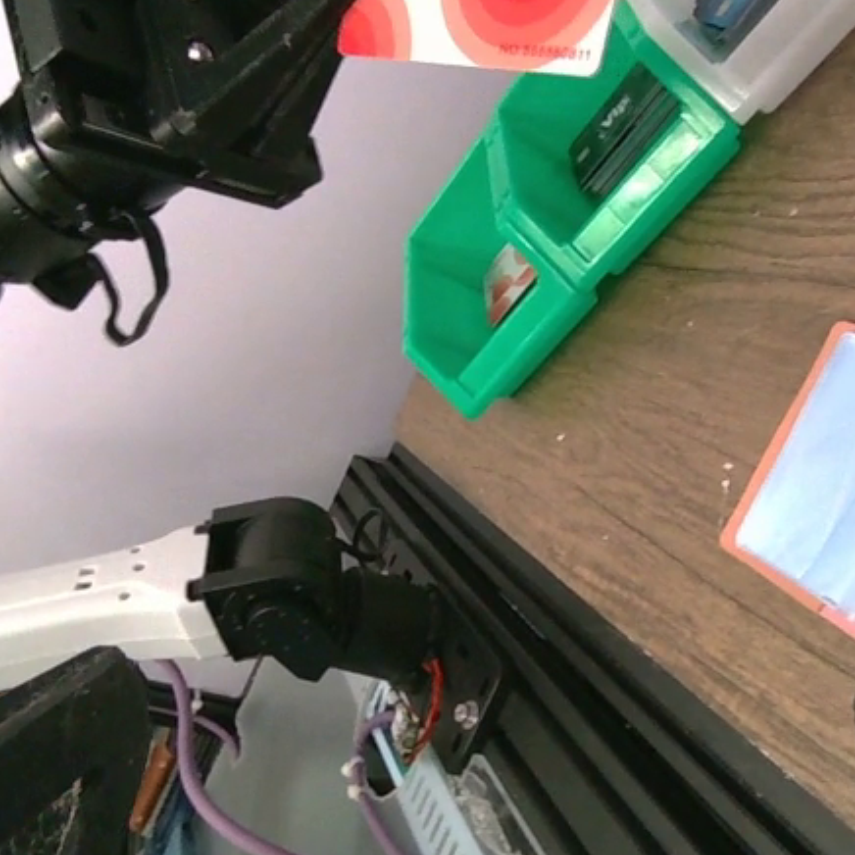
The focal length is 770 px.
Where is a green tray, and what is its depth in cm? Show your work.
Position in the image: (514, 195)
Opposite edges: (408, 352), (675, 65)
Span in pixels = √((675 - 408)² + (352 - 65)²) = 392 px
Real span ≈ 23.6 cm
Depth = focal length · real span / span in pixels = 770 · 23.6 / 392 = 46.4 cm
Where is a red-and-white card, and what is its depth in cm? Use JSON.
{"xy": [518, 10], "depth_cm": 19.7}
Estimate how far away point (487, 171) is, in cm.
56.6
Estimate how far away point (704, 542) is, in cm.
33.5
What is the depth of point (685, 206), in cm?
44.1
